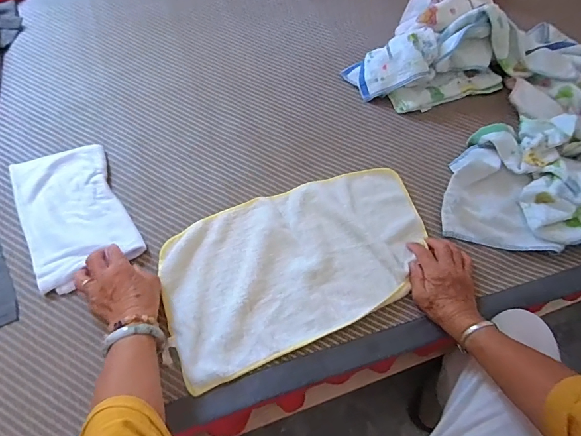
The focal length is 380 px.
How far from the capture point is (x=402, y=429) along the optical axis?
0.909 meters

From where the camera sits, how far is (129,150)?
709 mm

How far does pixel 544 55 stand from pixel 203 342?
0.852 metres

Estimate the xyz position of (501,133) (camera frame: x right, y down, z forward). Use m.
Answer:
(0.370, -0.148, 0.673)

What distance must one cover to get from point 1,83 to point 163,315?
1.956ft

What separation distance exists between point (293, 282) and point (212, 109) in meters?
0.402

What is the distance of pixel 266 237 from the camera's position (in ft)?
2.037

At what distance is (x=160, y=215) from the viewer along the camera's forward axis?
647 mm

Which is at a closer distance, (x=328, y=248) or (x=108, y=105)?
(x=328, y=248)

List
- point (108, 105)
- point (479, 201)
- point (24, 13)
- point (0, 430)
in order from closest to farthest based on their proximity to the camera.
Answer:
1. point (0, 430)
2. point (479, 201)
3. point (108, 105)
4. point (24, 13)

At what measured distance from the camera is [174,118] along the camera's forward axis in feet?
2.504

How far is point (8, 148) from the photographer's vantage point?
694mm

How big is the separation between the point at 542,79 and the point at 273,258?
678 millimetres

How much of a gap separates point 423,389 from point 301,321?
21.08 inches

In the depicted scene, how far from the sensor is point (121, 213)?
633mm

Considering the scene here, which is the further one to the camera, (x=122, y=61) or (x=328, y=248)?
(x=122, y=61)

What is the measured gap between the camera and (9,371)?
1.689ft

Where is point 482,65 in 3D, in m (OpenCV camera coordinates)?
(0.411, -0.326, 0.820)

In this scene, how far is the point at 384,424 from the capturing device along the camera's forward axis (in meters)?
0.913

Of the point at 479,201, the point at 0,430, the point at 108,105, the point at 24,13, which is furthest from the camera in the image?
the point at 24,13

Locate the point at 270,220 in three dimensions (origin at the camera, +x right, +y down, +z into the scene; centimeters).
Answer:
(-3.3, 0.4, 63.3)

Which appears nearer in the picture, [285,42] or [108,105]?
[108,105]

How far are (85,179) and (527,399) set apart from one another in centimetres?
71.4
